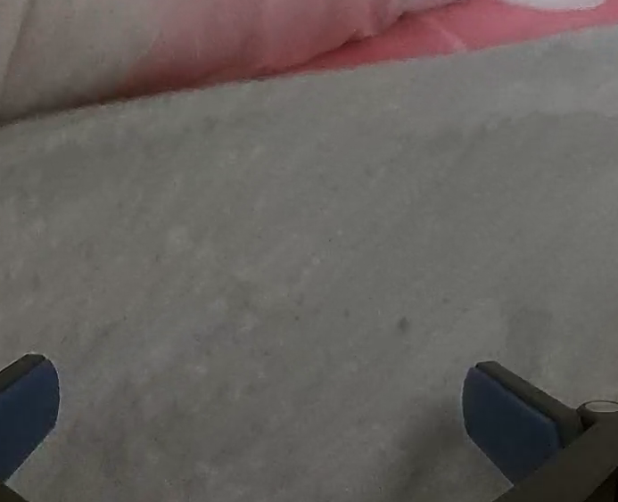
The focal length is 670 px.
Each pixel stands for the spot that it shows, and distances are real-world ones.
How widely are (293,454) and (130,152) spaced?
13.1 centimetres

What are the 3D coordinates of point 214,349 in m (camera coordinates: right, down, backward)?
(-0.025, 0.026, -0.177)

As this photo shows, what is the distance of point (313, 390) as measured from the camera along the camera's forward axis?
0.552 ft

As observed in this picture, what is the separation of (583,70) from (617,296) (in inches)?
4.78

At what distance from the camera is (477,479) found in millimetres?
150

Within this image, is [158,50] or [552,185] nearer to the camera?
[552,185]

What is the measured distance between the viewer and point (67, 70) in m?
0.240

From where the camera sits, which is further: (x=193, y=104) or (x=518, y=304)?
(x=193, y=104)

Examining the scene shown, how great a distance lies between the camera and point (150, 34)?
0.251m

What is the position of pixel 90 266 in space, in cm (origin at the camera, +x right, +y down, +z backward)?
(-6.7, 0.5, -19.8)

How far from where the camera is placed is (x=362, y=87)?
26.2 cm

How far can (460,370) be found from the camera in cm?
17.3

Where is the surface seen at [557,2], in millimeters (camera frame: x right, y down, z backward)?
(168, -162, -400)

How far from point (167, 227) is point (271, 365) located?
0.063 m

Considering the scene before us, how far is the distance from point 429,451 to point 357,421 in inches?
0.77

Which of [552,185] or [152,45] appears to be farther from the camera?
[152,45]

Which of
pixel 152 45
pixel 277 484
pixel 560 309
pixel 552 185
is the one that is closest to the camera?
pixel 277 484

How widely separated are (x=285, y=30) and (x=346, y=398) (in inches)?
7.34

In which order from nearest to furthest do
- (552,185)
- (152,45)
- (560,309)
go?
(560,309) → (552,185) → (152,45)

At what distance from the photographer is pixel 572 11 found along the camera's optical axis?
39.4 cm

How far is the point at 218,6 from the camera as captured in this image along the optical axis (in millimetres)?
263

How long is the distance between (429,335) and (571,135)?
0.107 m

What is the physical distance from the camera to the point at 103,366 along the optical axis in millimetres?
170
